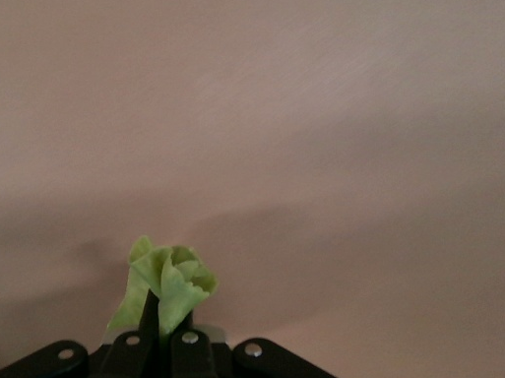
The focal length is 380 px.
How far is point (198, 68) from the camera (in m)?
0.232
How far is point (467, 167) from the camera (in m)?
0.242
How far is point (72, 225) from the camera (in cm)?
23.3
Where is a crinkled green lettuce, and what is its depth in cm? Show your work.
Position in the image: (172, 272)
Edge pixels: (128, 281), (199, 303)
Span in pixels = √((199 - 128)² + (303 - 281)²) = 74 px
Actual span ≈ 3.0 cm
Distance = focal length · actual span / span in pixels = 380 · 3.0 / 74 = 15.4 cm
